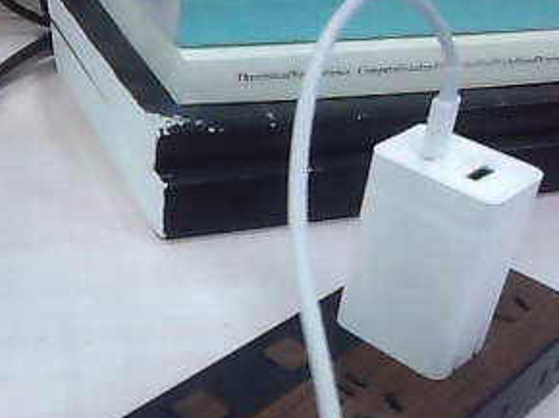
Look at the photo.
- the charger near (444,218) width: 4.7cm.
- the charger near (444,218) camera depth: 25.3cm.
